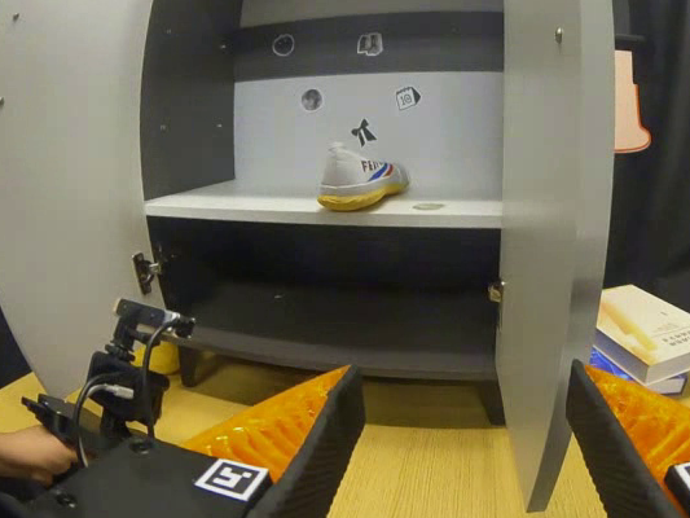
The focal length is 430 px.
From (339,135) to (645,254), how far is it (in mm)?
759

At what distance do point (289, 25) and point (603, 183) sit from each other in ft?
2.234

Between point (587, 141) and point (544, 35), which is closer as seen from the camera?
point (587, 141)

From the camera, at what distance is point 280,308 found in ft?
2.055

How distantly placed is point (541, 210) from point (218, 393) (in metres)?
0.554

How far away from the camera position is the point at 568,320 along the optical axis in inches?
6.37

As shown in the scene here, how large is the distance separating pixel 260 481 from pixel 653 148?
990 millimetres

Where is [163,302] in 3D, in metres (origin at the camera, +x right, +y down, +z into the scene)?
(-0.265, 0.077, 0.554)

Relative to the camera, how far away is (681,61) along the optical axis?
0.616 metres

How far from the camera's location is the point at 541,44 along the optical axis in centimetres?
18.5

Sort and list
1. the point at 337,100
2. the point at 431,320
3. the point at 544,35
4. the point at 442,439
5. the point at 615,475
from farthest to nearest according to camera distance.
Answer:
the point at 337,100, the point at 431,320, the point at 442,439, the point at 544,35, the point at 615,475

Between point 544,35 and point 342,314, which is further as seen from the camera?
point 342,314

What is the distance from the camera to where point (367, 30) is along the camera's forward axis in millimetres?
595

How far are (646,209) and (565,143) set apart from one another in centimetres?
83.4

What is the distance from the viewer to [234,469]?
0.274 feet

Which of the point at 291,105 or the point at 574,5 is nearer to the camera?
the point at 574,5

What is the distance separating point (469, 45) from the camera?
0.563 m

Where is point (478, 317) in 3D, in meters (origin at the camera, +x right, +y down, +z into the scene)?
(0.181, 0.097, 0.556)

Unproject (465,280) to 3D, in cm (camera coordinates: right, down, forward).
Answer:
(20.2, 4.3, 68.4)

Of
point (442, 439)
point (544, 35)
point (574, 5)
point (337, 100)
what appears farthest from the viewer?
point (337, 100)

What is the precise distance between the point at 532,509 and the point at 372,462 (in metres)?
0.244

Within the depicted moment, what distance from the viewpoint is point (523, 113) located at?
0.259 m

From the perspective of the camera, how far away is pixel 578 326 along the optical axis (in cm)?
16.1
